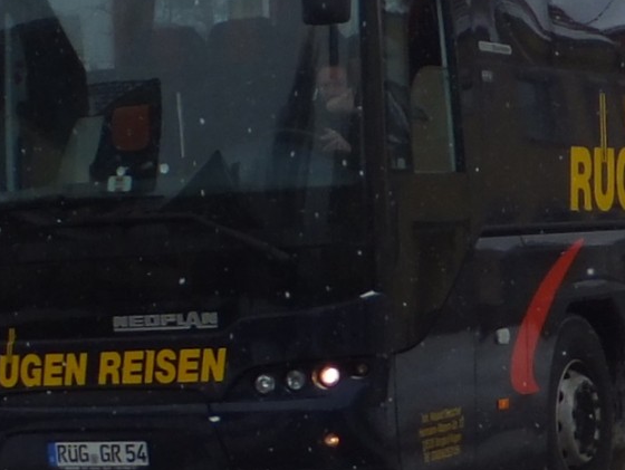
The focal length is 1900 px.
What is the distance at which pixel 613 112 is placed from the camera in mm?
9680

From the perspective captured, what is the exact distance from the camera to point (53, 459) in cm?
798

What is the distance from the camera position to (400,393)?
7583 millimetres

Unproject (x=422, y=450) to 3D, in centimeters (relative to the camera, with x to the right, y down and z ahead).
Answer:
(45, 88, 776)

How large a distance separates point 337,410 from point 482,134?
5.13 feet

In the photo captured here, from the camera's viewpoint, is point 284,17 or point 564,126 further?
point 564,126

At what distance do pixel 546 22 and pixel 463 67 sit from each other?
99 centimetres

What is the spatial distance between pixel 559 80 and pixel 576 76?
213mm

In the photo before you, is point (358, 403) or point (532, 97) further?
point (532, 97)

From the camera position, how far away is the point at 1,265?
26.7 feet

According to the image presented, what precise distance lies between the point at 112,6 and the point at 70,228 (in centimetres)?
95

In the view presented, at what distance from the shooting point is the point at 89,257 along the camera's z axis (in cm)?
793

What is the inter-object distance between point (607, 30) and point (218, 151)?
9.38 feet

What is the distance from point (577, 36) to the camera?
9.36 meters

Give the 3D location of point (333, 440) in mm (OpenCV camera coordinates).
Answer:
(82, 806, 7499)

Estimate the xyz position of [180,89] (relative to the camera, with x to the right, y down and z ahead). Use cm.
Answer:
(-54, -60, 779)

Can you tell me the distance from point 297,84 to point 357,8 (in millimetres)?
399

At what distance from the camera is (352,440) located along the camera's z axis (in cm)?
748

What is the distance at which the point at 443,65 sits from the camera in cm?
813

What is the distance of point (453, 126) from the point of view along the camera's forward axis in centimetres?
813
